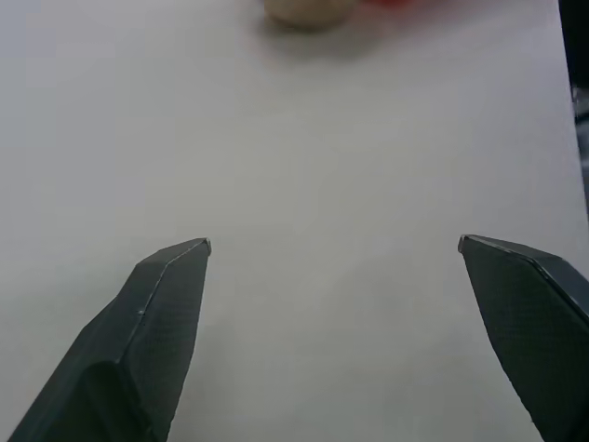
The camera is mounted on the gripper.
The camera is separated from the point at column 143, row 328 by 0.062 meters.
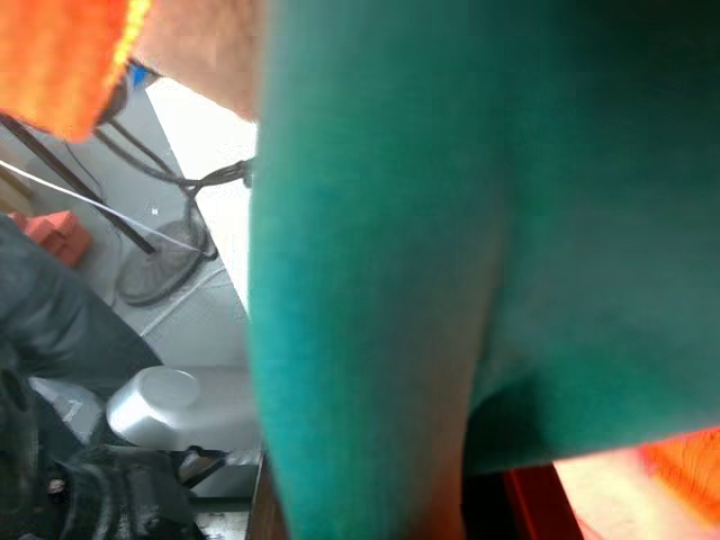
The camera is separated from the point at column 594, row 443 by 0.065 meters.
